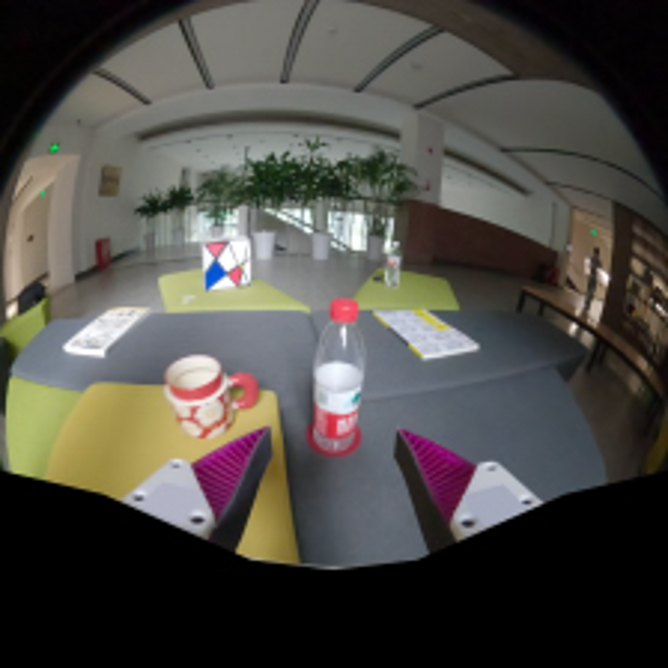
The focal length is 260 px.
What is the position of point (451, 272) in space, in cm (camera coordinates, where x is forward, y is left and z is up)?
(436.1, -214.9, 110.7)

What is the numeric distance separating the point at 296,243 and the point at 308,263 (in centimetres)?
170.0

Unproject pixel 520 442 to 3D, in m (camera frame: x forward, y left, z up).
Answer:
(0.374, -0.362, -0.214)

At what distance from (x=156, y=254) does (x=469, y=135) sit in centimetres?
711.9

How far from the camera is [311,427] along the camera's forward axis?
1.365 ft

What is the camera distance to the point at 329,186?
3.53 m

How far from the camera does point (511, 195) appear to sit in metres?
6.75

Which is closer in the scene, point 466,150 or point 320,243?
point 320,243

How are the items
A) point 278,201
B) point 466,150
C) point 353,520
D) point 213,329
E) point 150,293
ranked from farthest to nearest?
point 466,150 → point 278,201 → point 150,293 → point 213,329 → point 353,520

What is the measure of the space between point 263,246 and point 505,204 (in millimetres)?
8740

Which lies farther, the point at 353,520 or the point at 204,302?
the point at 204,302

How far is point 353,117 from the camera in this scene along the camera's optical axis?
405.4 cm

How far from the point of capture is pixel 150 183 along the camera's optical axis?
4.95 meters

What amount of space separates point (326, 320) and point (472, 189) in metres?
10.01

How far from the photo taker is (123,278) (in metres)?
2.83

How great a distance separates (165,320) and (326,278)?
8.192ft

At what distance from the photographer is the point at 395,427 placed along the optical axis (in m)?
0.43

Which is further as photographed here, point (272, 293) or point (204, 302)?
point (272, 293)

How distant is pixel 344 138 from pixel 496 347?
21.996 feet

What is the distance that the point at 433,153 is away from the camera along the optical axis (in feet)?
11.85

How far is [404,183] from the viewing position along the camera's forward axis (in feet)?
11.84

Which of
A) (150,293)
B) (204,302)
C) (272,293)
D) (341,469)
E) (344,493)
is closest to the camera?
(344,493)

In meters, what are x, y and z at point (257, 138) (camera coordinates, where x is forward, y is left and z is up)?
(5.373, 2.085, 5.299)
